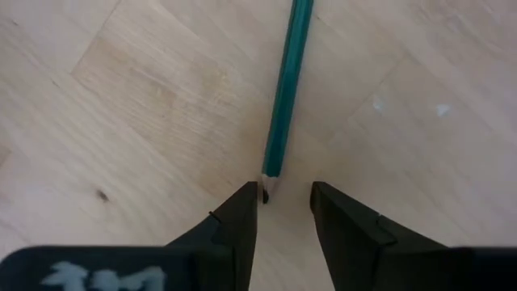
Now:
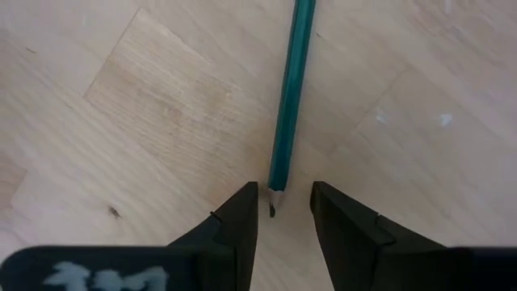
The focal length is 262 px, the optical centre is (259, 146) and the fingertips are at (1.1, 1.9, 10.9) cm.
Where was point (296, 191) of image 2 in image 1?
[291, 178]
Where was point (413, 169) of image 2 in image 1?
[408, 160]
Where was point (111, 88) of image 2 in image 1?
[101, 66]
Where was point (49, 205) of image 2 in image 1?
[35, 188]
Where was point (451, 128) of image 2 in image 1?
[449, 120]
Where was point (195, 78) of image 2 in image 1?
[190, 58]
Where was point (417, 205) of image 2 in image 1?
[411, 197]
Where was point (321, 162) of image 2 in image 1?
[317, 150]
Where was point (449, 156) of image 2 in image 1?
[445, 148]
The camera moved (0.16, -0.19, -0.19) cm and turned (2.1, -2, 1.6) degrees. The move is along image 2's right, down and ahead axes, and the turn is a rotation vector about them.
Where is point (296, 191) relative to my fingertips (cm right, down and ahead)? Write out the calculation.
Same point in image 1: (291, 178)
Lens distortion: small
Without the rotation = (291, 178) rotated by (-2.1, 2, -1.6) degrees = (302, 187)
Shift in x = 302 - 296 = 6 px, too small to triangulate
Depth by eye ≈ 10.3 cm
Right of the camera = (x - centre x) * depth / focal length = (296 - 259) * 10.3 / 262 = 1.5 cm
Down from the camera = (y - centre y) * depth / focal length = (191 - 146) * 10.3 / 262 = 1.8 cm
Offset = (right, down, depth) - fingertips = (1.5, 1.8, 10.3) - (1.1, 1.9, 10.9) = (0.4, -0.1, -0.6) cm
Would the fingertips close on that exact spot? yes
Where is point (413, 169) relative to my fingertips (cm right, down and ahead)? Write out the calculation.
Same point in image 1: (408, 160)
Lens distortion: small
Without the rotation = (408, 160) rotated by (-2.1, 2, -1.6) degrees = (421, 166)
Shift in x = 421 - 413 = 8 px, too small to triangulate
Depth by eye ≈ 9.6 cm
Right of the camera = (x - centre x) * depth / focal length = (413 - 259) * 9.6 / 262 = 5.6 cm
Down from the camera = (y - centre y) * depth / focal length = (169 - 146) * 9.6 / 262 = 0.8 cm
Offset = (right, down, depth) - fingertips = (5.6, 0.8, 9.6) - (1.1, 1.9, 10.9) = (4.5, -1.1, -1.3) cm
Would the fingertips close on that exact spot? maybe
